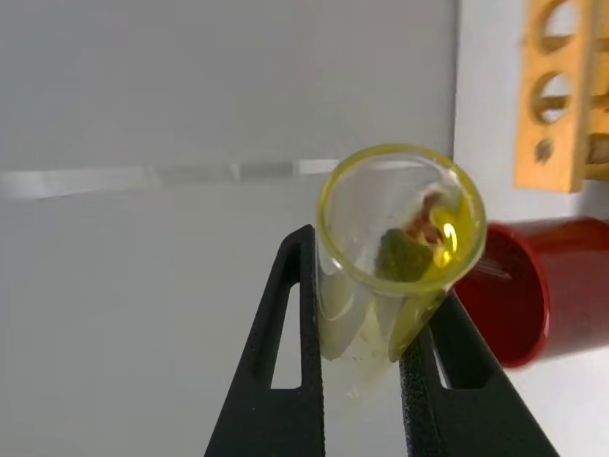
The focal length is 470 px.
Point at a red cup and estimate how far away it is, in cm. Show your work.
Position in the image: (564, 290)
Endpoints: (546, 220), (579, 349)
Span in the image = √((579 − 546)² + (349 − 220)²) = 133 px
Real span ≈ 7.0 cm
Depth = focal length × real span / span in the image = 470 × 7.0 / 133 = 24.7 cm
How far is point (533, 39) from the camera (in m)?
0.21
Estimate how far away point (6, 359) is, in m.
0.38
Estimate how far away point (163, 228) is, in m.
0.39
